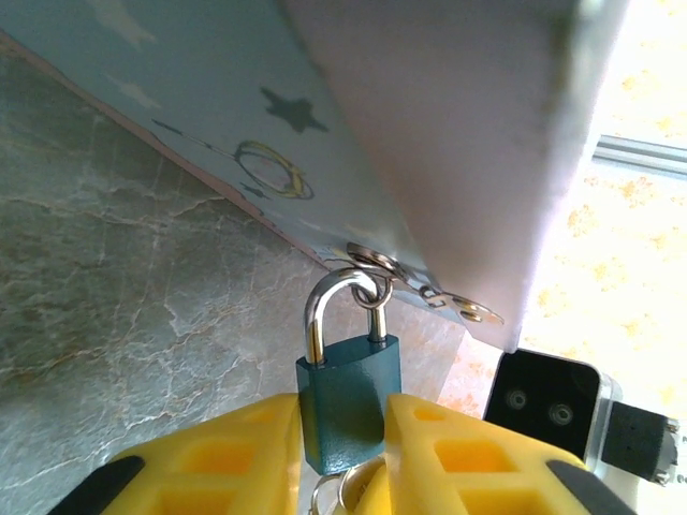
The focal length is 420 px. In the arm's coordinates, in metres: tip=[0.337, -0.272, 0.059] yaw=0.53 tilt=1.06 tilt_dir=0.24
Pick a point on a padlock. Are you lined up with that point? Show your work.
Padlock: pixel (347, 381)
Going straight down, the gripper lands at: (343, 414)
Gap right in the picture ≈ 0.003 m
Gap up in the picture ≈ 0.009 m
Picture right, in the arm's axes = (cos(yaw), sin(yaw)) = (cos(0.53), sin(0.53)) = (0.863, 0.506)
Picture up, in the arm's axes = (-sin(yaw), cos(yaw)) = (-0.506, 0.863)
Move = gap right * picture right + gap up * picture up = 0.003 * (0.863, 0.506) + 0.009 * (-0.506, 0.863) = (-0.002, 0.009) m
New position = tip + move = (0.337, -0.272) + (-0.002, 0.009) = (0.335, -0.263) m
Length of the move = sqrt((-0.002)^2 + 0.009^2) = 0.009 m
Lined up (within 0.02 m)? 0.009 < 0.02, so yes
